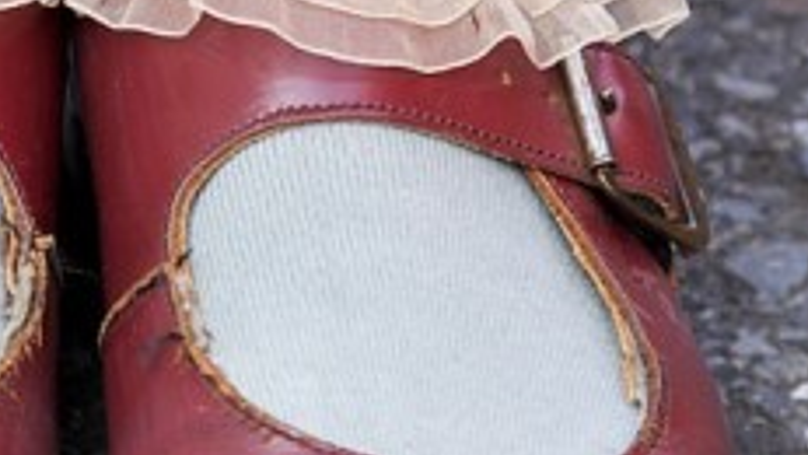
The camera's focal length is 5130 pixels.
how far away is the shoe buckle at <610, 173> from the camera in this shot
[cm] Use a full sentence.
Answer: The z-distance from the camera to the shoe buckle at <610, 173> is 84.1 centimeters.
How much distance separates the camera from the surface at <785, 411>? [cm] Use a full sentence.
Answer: The camera's distance to the surface at <785, 411> comes out to 89.6 centimeters.
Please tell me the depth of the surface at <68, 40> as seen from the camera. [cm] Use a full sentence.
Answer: The range from the camera to the surface at <68, 40> is 88.6 centimeters.
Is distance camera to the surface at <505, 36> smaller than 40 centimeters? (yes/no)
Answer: no
